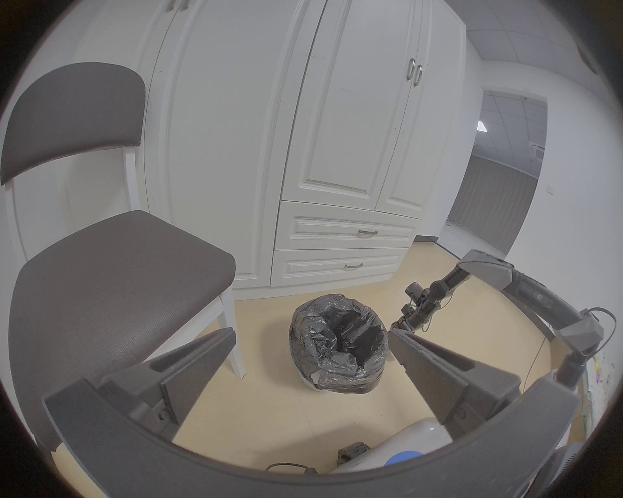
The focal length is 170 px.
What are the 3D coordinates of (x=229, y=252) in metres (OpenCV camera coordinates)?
(-0.278, 0.011, 0.537)

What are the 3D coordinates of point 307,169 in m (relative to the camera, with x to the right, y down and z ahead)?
(-0.011, -0.246, 0.487)

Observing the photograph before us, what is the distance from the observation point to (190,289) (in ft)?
0.531

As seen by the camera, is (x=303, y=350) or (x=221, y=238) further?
(x=221, y=238)

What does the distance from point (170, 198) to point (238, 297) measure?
0.456 m

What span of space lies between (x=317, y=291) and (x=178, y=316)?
0.723 metres

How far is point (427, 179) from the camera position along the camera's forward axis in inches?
27.35

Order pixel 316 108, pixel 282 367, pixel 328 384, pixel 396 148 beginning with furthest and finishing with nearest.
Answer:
pixel 396 148
pixel 282 367
pixel 316 108
pixel 328 384

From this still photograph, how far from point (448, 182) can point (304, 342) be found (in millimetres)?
2325

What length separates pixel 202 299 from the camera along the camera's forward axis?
16.6 centimetres

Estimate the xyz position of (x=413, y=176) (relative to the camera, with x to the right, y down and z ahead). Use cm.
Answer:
(46.3, -33.2, 65.3)

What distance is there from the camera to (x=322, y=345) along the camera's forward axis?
1.238 ft

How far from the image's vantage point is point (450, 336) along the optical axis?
68.8cm

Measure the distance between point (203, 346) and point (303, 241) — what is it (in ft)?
1.863

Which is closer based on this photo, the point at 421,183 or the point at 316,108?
the point at 316,108

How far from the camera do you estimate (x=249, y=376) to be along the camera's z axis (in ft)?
1.403

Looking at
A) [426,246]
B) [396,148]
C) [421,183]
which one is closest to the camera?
[396,148]

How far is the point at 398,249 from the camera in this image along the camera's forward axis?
89.3 centimetres

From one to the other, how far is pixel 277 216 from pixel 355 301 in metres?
0.360

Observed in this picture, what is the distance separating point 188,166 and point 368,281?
3.219 ft

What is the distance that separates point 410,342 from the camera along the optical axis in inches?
2.65

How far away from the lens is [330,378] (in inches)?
11.21

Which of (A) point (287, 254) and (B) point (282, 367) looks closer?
(B) point (282, 367)
